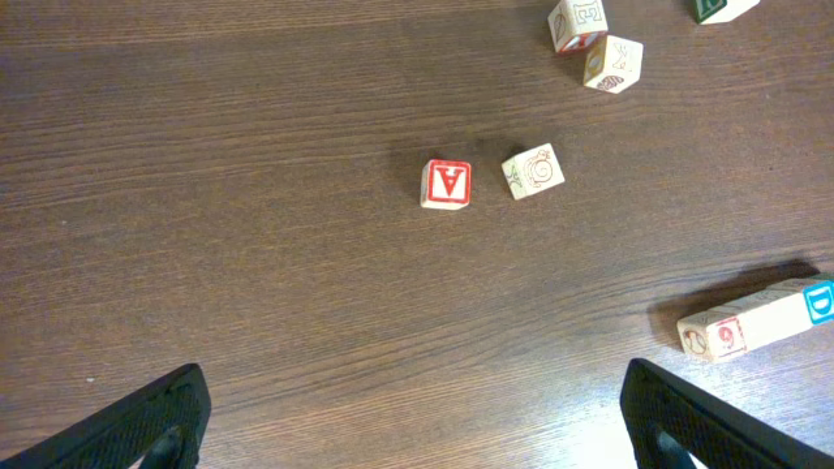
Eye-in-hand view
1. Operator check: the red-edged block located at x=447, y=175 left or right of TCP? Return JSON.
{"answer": "right"}
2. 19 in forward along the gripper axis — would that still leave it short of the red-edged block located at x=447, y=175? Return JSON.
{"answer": false}
